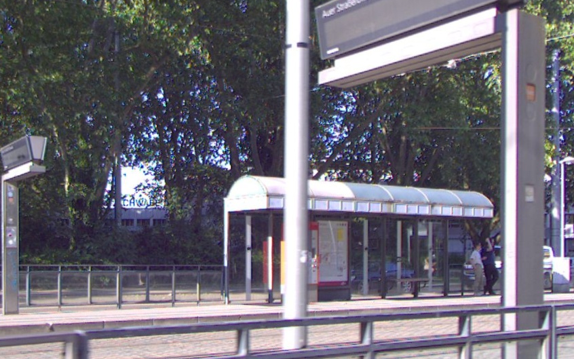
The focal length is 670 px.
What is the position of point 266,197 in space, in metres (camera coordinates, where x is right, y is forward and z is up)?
(-0.50, 15.47, -0.40)

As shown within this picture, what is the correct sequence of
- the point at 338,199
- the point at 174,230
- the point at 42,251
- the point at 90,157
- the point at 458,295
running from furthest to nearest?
the point at 174,230, the point at 42,251, the point at 90,157, the point at 458,295, the point at 338,199

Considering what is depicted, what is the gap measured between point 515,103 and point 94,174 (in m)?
20.7

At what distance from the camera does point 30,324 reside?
10.6 m

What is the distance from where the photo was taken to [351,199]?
17233 mm

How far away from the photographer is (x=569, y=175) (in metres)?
55.6

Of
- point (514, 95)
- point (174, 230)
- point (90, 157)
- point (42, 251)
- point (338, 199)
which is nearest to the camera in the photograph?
point (514, 95)

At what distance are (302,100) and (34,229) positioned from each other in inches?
1071

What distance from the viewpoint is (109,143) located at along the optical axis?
26094 millimetres

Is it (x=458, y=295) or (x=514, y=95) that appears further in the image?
(x=458, y=295)

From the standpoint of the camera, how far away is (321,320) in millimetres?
2866

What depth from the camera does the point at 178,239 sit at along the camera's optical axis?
30362 millimetres

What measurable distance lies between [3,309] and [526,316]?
10.7 metres

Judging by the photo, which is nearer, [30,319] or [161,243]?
[30,319]

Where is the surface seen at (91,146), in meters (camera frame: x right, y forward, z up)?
(-7.25, 24.18, 1.22)

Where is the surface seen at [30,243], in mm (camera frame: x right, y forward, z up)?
(-11093, 27511, -2563)

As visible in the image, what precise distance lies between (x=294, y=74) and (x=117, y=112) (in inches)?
868

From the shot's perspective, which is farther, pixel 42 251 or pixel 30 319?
pixel 42 251

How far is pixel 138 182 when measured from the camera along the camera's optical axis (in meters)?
52.5

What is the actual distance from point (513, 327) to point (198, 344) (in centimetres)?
735

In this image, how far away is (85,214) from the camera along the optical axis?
27175 millimetres

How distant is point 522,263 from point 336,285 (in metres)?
14.6

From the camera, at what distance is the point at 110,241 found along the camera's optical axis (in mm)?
27167
